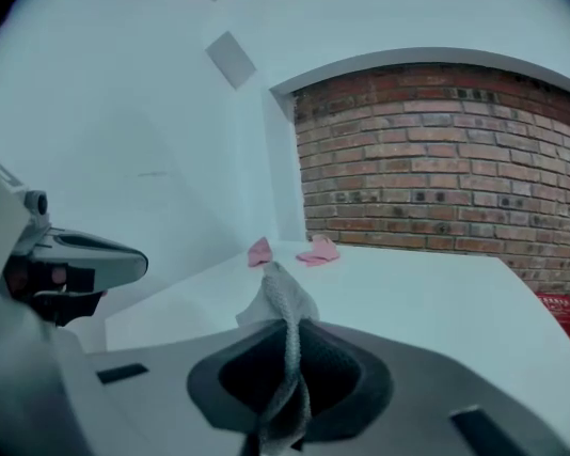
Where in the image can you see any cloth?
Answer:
column 284, row 316
